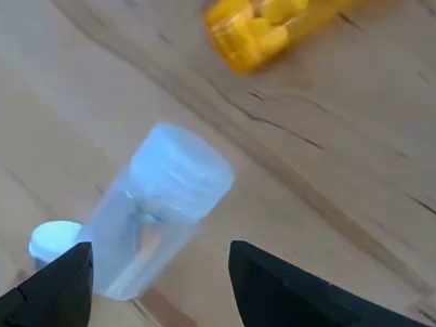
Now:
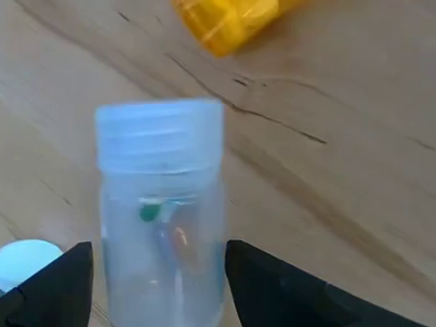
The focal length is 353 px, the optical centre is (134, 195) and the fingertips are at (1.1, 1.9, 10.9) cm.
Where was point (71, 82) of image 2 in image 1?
[113, 89]
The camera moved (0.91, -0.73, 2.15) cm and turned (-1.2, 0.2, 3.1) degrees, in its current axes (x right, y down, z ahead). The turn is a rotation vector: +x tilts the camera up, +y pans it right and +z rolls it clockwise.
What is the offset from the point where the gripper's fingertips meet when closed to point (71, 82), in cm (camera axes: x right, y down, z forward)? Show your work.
In image 1: (113, 89)
Lens distortion: small
Without the rotation = (113, 89) rotated by (1.2, -0.2, -3.1) degrees = (106, 82)
Parallax in x = 106 - 71 = 35 px
Pixels from centre = 106 - 134 = -28 px
Depth = (focal length × move right - pixels from centre × move ahead) / parallax = (353 × 0.91 - (-28) × 2.15) / 35 = (321.23 - (-60.2)) / 35 = 381.43 / 35 = 10.9 cm
Right of the camera = (x - centre x) × depth / focal length = (71 - 134) × 10.9 / 353 = -1.9 cm
Down from the camera = (y - centre y) × depth / focal length = (82 - 195) × 10.9 / 353 = -3.5 cm
Offset = (right, down, depth) - fingertips = (-1.9, -3.5, 10.9) - (1.1, 1.9, 10.9) = (-3.0, -5.4, 0.0) cm
Would the fingertips close on that exact spot? no
